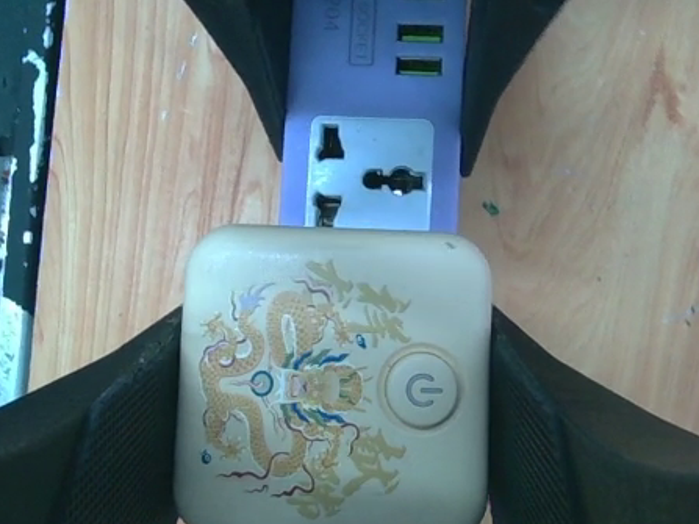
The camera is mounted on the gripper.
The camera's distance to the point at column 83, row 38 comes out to 23.0 cm.
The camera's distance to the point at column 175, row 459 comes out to 12.4 cm.
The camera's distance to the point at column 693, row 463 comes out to 6.2 cm.
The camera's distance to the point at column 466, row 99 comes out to 16.8 cm.
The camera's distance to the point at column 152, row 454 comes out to 11.4 cm.
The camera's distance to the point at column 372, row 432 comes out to 11.8 cm.
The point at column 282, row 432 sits 11.9 cm from the camera.
